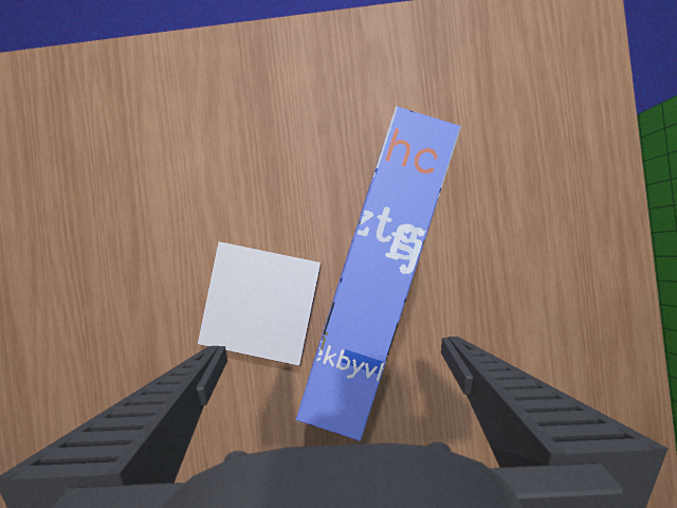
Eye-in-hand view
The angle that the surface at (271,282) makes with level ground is 0°.
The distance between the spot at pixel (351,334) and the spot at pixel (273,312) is 9 centimetres.
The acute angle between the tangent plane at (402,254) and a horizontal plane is 0°.
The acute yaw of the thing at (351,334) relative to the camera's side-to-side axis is 72°.
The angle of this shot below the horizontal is 89°.
